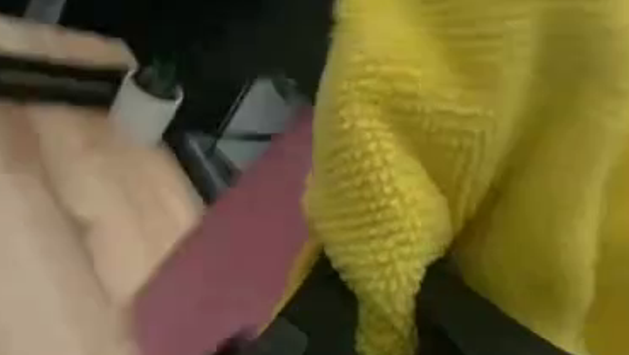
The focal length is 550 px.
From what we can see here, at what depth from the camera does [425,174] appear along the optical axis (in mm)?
86

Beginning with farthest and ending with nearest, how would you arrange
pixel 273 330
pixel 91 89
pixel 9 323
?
pixel 91 89 > pixel 9 323 > pixel 273 330

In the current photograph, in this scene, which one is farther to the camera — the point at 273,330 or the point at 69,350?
the point at 69,350

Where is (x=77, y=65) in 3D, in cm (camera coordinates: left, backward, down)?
(32.5, -75.3, -15.3)

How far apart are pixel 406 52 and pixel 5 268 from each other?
501 millimetres

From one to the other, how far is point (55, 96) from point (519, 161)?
0.710 metres

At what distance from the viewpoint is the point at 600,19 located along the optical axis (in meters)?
0.080

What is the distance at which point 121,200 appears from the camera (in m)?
0.628

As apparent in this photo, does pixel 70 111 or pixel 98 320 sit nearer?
pixel 98 320

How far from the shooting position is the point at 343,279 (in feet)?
0.278

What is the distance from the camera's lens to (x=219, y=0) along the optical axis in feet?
0.456

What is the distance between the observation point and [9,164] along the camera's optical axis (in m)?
0.575

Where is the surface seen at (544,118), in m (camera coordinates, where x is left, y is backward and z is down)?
(-0.036, -0.087, -0.009)

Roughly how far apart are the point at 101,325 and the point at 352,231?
0.472 meters

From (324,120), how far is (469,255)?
0.034 metres

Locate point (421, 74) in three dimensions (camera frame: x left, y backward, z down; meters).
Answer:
(-0.016, -0.084, -0.016)

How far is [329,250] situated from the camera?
0.287 feet

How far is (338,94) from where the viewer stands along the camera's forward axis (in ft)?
0.279

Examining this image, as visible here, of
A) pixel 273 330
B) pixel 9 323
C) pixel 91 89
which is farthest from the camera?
pixel 91 89

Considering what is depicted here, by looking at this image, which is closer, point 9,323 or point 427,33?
point 427,33

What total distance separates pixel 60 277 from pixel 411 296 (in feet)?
1.639

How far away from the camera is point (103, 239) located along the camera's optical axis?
572mm
